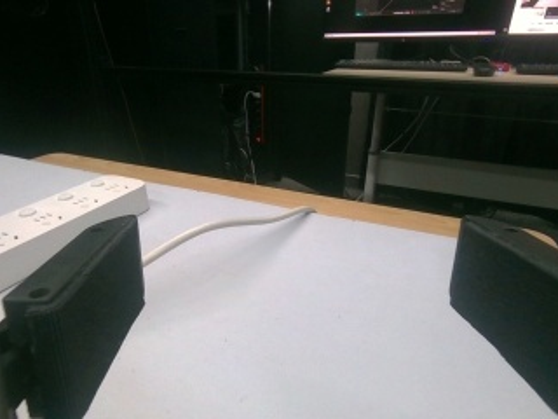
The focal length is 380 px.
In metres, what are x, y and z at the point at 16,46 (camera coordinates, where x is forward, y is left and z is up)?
(1.143, 0.835, 0.519)

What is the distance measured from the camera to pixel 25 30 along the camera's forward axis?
3.827ft

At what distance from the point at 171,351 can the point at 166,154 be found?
1.500m

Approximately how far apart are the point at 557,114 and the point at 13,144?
217.9cm

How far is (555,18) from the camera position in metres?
1.296

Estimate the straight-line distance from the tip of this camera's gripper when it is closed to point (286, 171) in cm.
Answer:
227.3

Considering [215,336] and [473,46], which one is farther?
[473,46]

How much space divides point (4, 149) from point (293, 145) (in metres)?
1.494

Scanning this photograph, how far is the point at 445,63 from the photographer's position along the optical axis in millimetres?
1398

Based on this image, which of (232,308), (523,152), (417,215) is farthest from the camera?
(523,152)

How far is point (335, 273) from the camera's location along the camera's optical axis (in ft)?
1.058

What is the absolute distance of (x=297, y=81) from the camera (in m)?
1.118

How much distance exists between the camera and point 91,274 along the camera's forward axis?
0.222ft

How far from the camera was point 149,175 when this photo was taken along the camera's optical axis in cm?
59.6

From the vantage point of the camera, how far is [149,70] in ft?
4.239

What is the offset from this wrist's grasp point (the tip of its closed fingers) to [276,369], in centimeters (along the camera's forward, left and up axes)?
(11.5, 0.3, -8.9)

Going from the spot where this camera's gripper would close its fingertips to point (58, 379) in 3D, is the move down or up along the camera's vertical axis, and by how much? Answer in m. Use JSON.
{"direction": "down", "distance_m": 0.021}

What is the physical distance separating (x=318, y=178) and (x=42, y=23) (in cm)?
150.8

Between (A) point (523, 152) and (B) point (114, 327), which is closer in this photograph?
(B) point (114, 327)

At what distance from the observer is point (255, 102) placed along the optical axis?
220.5cm

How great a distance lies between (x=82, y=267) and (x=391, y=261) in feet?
1.011

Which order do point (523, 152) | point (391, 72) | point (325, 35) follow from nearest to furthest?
point (391, 72) < point (325, 35) < point (523, 152)

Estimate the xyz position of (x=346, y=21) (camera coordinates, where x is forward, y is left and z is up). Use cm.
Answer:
(153.7, -26.7, 75.3)

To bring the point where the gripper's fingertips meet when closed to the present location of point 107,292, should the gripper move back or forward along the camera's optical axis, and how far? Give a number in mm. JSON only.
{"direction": "back", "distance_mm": 39}

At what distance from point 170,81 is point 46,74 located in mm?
433

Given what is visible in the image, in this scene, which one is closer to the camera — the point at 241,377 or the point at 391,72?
the point at 241,377

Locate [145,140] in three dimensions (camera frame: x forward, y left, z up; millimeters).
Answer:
(1587, 572, 295)
